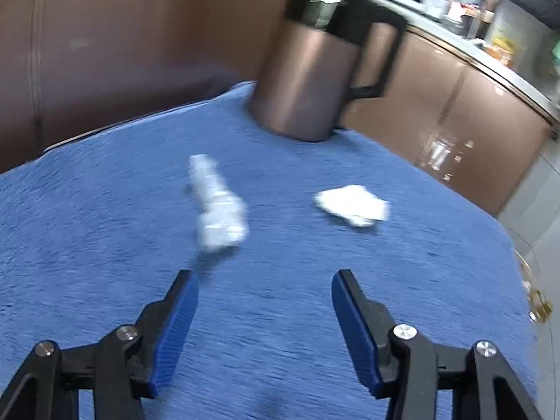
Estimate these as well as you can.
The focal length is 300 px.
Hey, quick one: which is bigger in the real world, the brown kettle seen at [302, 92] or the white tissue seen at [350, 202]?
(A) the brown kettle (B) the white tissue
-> A
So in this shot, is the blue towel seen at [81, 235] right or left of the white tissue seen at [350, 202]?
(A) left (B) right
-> A
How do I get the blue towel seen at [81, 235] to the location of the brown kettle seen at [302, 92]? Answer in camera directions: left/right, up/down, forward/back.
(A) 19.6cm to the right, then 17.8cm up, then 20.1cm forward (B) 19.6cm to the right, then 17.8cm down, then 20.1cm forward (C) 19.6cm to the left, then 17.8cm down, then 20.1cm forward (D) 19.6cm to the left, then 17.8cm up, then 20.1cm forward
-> A
